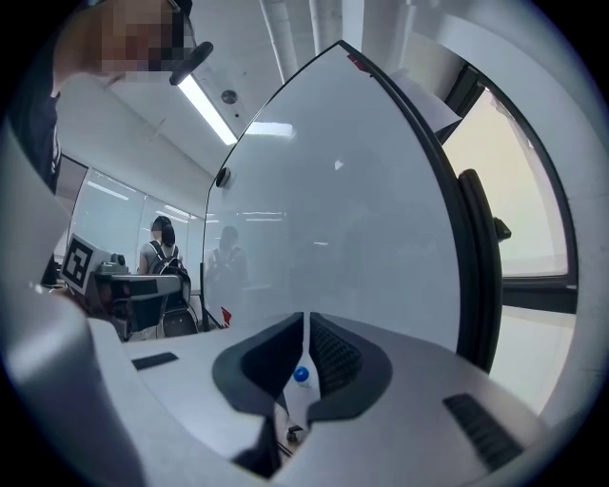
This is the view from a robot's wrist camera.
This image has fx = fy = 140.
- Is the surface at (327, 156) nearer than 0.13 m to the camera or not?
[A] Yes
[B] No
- [B] No
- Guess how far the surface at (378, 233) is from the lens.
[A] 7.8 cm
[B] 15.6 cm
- [B] 15.6 cm
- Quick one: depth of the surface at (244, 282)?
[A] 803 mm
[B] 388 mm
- [B] 388 mm
